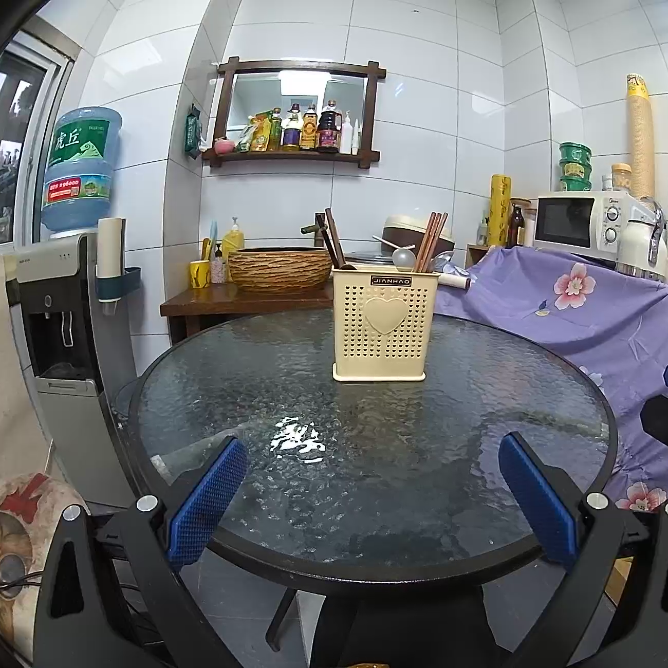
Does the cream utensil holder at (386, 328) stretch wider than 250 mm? nope
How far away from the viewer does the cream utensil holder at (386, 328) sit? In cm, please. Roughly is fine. 42 cm
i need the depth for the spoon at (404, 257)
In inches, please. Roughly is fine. 18 in
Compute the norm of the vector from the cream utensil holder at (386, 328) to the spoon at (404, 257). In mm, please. 121 mm
